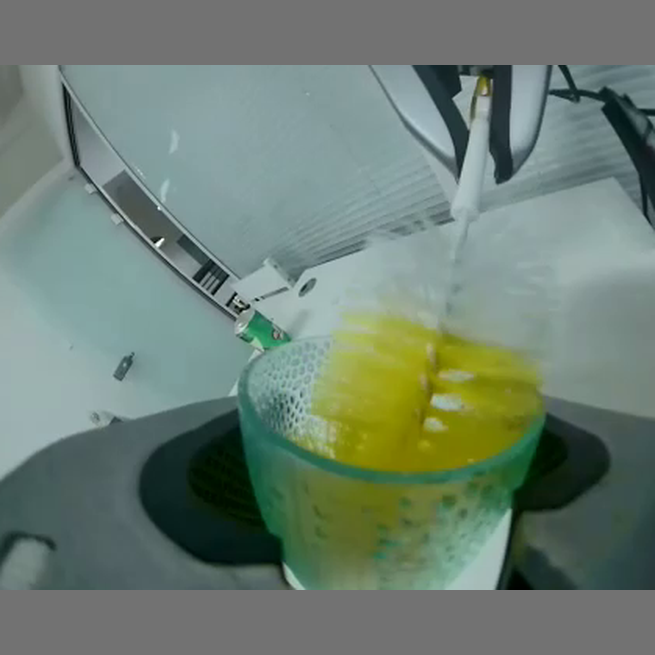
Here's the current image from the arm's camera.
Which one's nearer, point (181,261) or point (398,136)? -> Point (398,136).
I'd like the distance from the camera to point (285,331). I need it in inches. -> 24.0 inches.
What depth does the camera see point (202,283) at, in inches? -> 79.7 inches.
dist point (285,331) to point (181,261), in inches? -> 261.9 inches.
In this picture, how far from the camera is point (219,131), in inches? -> 19.6 inches.
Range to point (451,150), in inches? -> 2.6 inches.
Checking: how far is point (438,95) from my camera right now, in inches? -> 2.3 inches.
